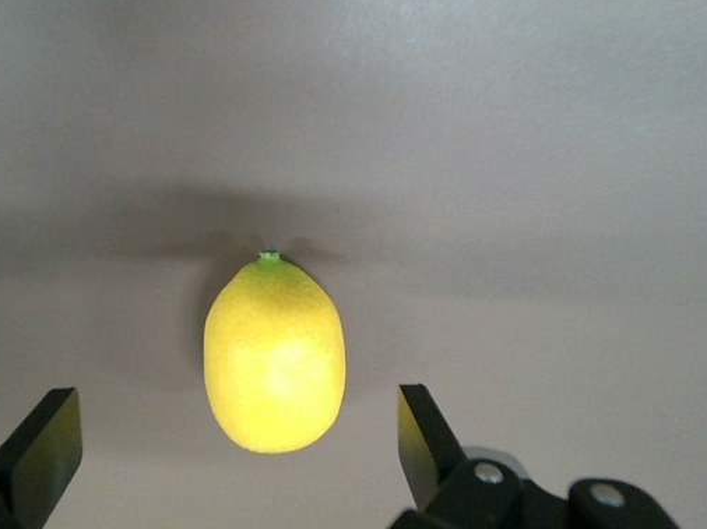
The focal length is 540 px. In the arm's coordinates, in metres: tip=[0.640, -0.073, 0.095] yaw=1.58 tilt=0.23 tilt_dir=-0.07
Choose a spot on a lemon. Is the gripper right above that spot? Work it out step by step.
Lemon: pixel (275, 353)
Spot straight below the gripper: (248, 313)
Gap right in the image: about 0.010 m
Gap up in the image: about -0.011 m
Image right, in the arm's axes = (cos(yaw), sin(yaw)) = (cos(1.58), sin(1.58)) = (-0.009, 1.000)
Image up, in the arm's axes = (-sin(yaw), cos(yaw)) = (-1.000, -0.009)
Move = gap right * image right + gap up * image up = 0.010 * (-0.009, 1.000) + (-0.011) * (-1.000, -0.009) = (0.011, 0.010) m
New position = tip + move = (0.640, -0.073) + (0.011, 0.010) = (0.651, -0.063) m
Distance to move = sqrt(0.011^2 + 0.010^2) = 0.015 m
Lined up (within 0.02 m)? 0.015 < 0.02, so yes
